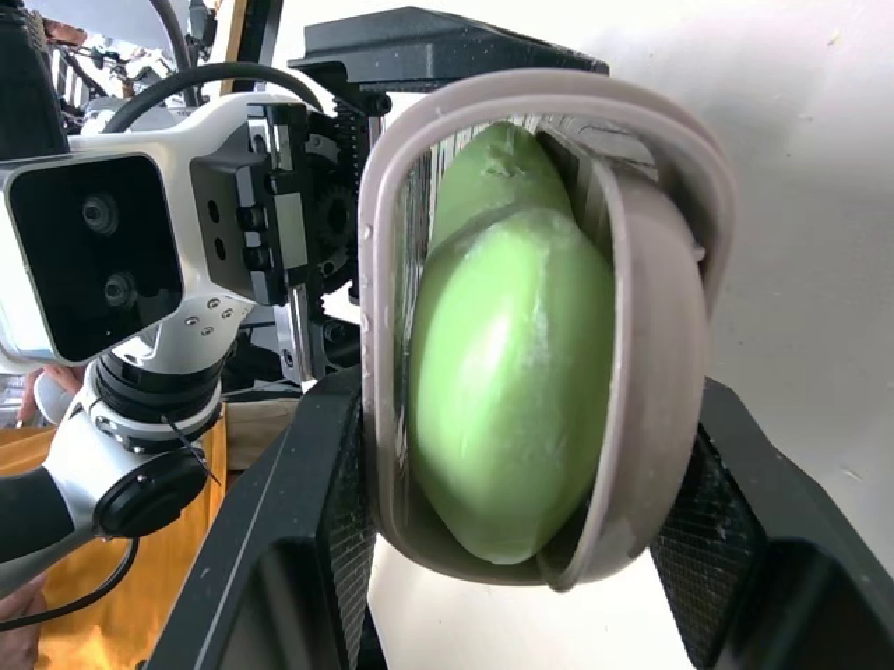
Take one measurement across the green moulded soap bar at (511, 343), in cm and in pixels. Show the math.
Physical size ≈ 6.1 cm
Endpoints: (496, 563), (527, 133)
Size in pixels = √((527 - 496)² + (563 - 133)²) = 431 px
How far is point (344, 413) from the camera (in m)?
0.07
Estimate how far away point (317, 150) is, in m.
0.16
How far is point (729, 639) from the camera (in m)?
0.06
